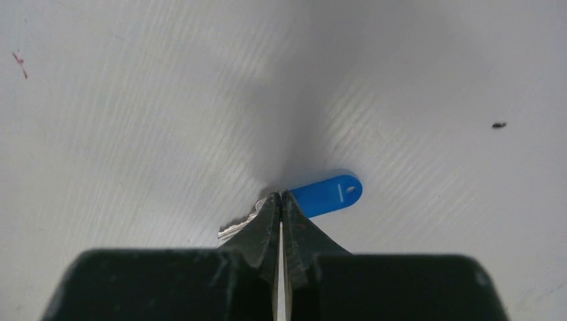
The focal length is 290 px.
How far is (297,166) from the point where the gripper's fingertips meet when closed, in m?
0.018

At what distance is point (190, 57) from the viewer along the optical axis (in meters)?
0.132

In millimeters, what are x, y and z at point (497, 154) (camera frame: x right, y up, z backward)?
(108, 4, -144)

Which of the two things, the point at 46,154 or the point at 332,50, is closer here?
the point at 332,50

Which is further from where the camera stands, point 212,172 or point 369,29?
point 212,172

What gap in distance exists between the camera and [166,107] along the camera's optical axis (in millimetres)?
142

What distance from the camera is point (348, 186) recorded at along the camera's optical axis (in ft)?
0.498

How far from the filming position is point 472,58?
12.5 cm

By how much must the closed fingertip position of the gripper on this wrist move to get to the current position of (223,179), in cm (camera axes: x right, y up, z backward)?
(-3.2, 0.9, -0.9)

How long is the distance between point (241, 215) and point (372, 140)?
84 millimetres

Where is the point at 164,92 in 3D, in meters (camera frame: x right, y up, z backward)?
(-0.058, 0.034, -0.139)

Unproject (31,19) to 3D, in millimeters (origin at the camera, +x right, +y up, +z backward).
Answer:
(-112, 64, -128)

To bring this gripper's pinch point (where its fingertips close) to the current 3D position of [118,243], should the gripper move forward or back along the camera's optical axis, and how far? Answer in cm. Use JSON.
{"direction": "forward", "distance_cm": 3.2}

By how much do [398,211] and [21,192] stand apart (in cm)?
21.9

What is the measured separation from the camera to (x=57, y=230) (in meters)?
0.179

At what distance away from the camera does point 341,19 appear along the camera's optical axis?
122mm

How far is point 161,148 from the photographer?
152 millimetres

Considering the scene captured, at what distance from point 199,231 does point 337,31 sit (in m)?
0.133

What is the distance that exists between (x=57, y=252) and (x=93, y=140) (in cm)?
9.2

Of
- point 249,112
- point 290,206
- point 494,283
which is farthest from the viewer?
point 494,283

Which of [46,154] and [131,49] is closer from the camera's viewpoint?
[131,49]

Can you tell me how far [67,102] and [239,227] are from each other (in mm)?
110

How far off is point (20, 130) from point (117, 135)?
5.2cm

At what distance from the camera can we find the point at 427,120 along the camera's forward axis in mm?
138

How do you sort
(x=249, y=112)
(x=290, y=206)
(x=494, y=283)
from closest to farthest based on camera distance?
(x=290, y=206) → (x=249, y=112) → (x=494, y=283)

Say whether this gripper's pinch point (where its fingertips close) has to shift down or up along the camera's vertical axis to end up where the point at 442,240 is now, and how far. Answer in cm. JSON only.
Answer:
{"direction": "down", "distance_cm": 2.8}

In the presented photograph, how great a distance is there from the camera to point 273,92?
0.448 feet
